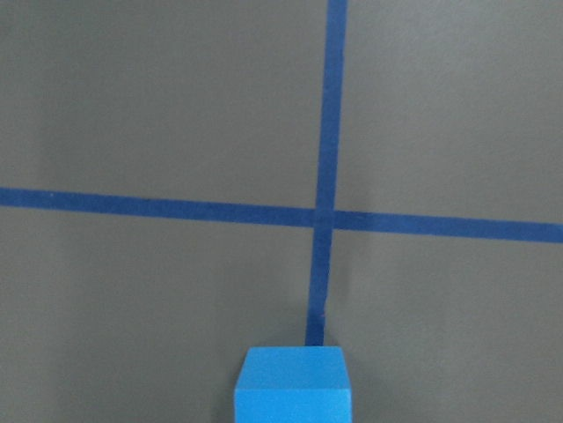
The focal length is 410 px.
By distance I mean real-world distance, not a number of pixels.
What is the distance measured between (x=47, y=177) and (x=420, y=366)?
0.22 metres

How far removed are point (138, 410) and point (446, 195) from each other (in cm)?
20.4

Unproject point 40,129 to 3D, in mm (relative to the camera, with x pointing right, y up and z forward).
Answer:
(-130, 43, 218)

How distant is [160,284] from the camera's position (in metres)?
0.22

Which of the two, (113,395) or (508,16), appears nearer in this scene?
(508,16)

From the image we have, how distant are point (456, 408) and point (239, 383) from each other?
12.4cm

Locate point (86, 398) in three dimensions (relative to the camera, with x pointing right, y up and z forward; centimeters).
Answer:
(-10.9, -10.5, 22.6)

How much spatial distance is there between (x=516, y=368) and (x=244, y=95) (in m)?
0.20

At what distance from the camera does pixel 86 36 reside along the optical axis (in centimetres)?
21.3

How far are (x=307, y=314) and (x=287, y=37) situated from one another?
0.477 ft

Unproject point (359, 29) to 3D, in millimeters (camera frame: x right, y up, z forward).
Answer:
(40, 92, 208)

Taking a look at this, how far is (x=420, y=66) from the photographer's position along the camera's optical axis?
8.17 inches

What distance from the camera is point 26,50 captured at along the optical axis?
0.21m

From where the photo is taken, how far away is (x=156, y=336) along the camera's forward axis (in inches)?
8.73

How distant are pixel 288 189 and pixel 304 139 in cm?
2.7

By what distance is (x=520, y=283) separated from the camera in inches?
8.35

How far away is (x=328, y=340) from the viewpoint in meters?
0.22

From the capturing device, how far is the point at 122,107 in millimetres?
215

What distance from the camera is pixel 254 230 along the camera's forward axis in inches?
8.51
